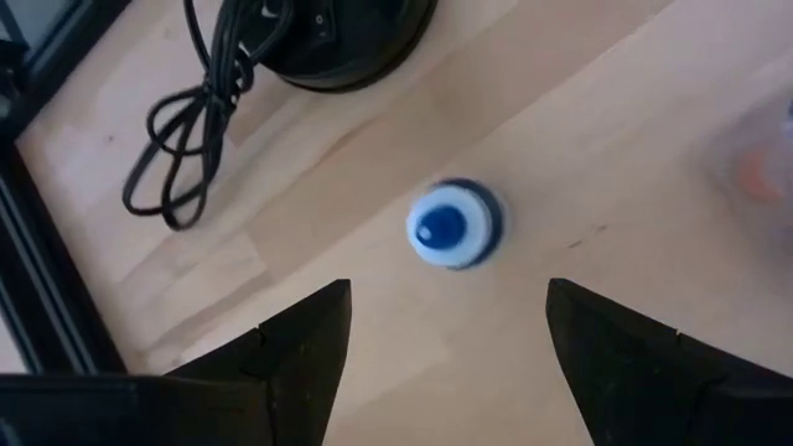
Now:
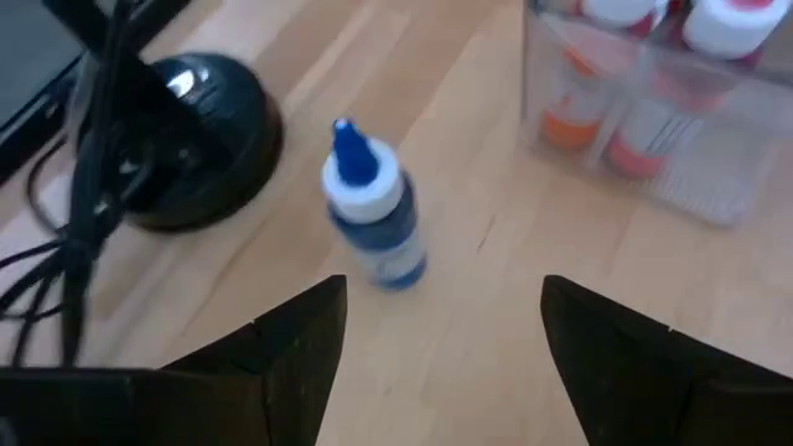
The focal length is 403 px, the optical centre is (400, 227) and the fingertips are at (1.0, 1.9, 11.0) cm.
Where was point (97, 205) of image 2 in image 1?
[233, 59]
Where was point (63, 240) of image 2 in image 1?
[206, 92]
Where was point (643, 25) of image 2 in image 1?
out of view
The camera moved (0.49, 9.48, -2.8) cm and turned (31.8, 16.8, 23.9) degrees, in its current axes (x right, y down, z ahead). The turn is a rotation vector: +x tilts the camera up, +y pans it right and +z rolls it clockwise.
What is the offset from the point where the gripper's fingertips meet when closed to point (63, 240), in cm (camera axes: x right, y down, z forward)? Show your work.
Same point in image 1: (206, 92)
Lens distortion: small
Without the rotation = (206, 92) rotated by (-31.8, -16.8, -23.9) degrees = (23, 459)
Shift in y = 459 - 240 = 219 px
Pixels from centre = 459 - 227 = 232 px
Depth = (focal length * move down - pixels from centre * move ahead) / shift = (403 * 9.48 - 232 * (-2.8)) / 219 = (3820.44 - (-649.6)) / 219 = 4470.04 / 219 = 20.4 cm
Right of the camera: about -17.3 cm
Down from the camera: about 0.7 cm
Offset = (right, down, depth) - fingertips = (-17.3, 0.7, 20.4) - (1.0, 1.9, 11.0) = (-18.3, -1.2, 9.4) cm
If I closed now, would that point be between the fingertips? no
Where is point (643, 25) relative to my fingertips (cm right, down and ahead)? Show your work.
Same point in image 1: out of view, so can't triangulate
Depth by eye: about 16.5 cm
Right of the camera: about 10.1 cm
Down from the camera: about -8.4 cm
Offset = (right, down, depth) - fingertips = (10.1, -8.4, 16.5) - (1.0, 1.9, 11.0) = (9.1, -10.3, 5.5) cm
If I closed now, would that point be between the fingertips? no
